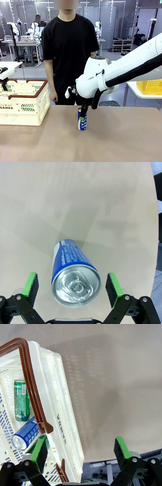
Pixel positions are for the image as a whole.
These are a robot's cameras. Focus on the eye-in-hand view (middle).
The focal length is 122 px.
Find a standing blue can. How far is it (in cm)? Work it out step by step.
Pixel: (74, 274)
Opposite edges: (51, 289), (88, 260)
Size in pixels = √((88 - 51)² + (289 - 260)²) = 47 px
Actual size ≈ 4.8 cm
Distance = focal length × actual size / size in pixels = 122 × 4.8 / 47 = 12.5 cm
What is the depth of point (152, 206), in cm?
24.3
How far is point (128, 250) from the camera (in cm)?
25.9
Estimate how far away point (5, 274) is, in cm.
23.4
